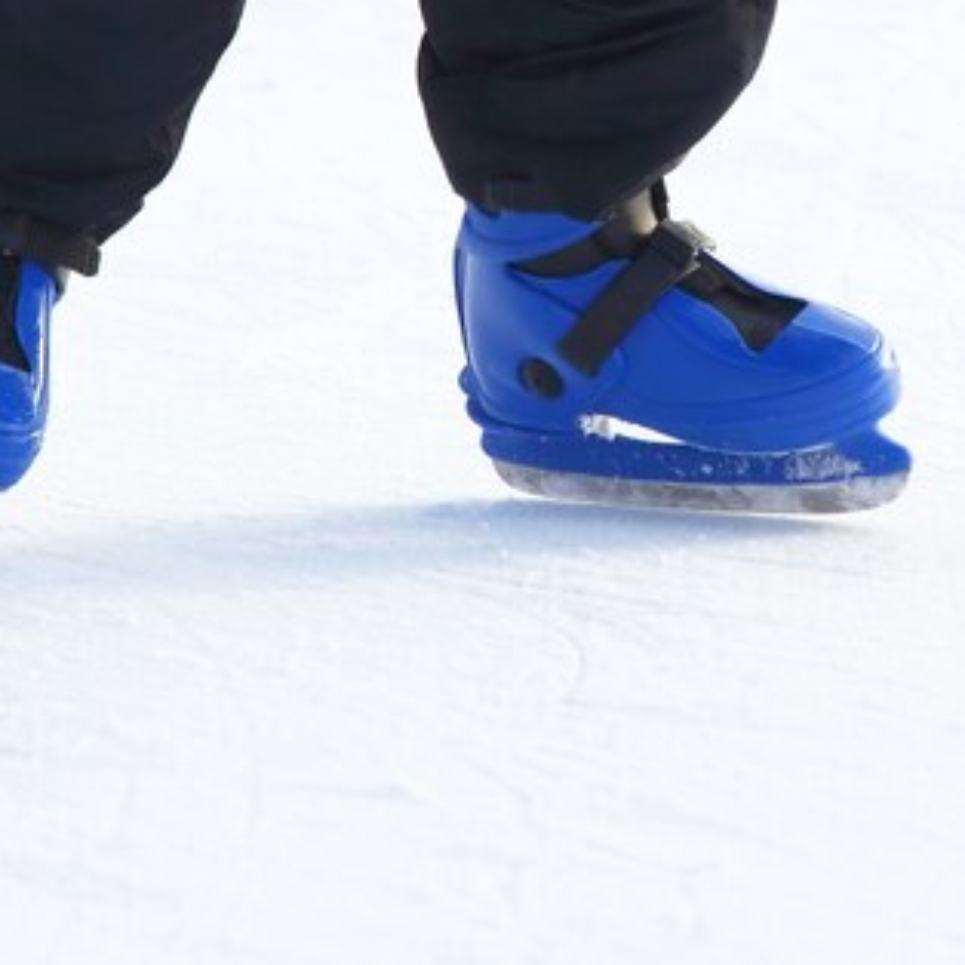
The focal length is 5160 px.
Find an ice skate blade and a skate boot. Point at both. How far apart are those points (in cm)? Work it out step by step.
Ice skate blade: pixel (705, 493), depth ≈ 292.4 cm
Skate boot: pixel (665, 370), depth ≈ 293.3 cm
Gap in the image plane ≈ 7.3 cm
Depth gap = 293.3 − 292.4 = 0.9 cm
Distance = √(gap in the image plane² + depth gap²) = √(7.3² + 0.9²) = 7.4 cm
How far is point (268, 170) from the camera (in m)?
3.704
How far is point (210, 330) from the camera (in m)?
3.276
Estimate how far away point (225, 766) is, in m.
2.537
